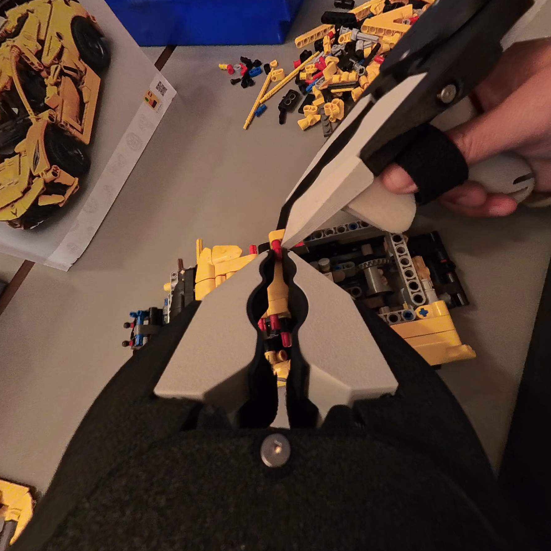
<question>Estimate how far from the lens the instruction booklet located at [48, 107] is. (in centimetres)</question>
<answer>24.4 cm, roughly.</answer>
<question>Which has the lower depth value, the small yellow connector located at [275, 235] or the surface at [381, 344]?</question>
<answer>Closer: the surface at [381, 344]</answer>
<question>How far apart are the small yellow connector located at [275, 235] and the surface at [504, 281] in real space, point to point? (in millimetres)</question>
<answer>It comes to 165 mm.</answer>
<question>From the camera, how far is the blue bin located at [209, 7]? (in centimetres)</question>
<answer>The blue bin located at [209, 7] sits about 30.0 cm away.</answer>
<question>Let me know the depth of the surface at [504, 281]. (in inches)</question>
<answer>Its depth is about 6.8 in.</answer>
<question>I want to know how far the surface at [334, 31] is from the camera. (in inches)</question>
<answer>Maybe 10.9 in.</answer>
